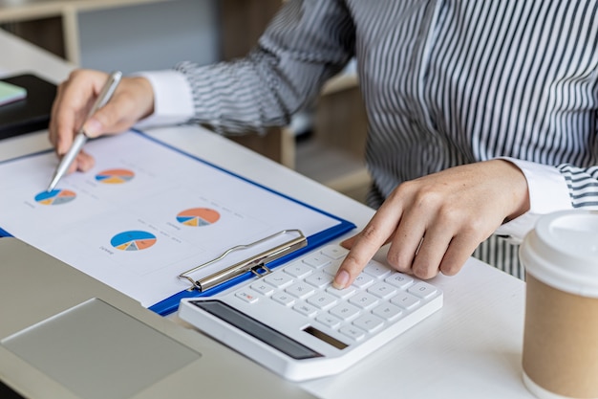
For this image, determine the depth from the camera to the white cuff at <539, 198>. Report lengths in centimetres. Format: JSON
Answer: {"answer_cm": 98.1}
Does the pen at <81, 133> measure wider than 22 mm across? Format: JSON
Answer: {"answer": false}
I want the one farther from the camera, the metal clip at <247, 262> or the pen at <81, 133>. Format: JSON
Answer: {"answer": "pen"}
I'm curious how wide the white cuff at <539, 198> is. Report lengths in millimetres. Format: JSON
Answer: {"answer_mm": 66}
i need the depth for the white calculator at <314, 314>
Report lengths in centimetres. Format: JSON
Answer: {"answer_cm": 87.3}
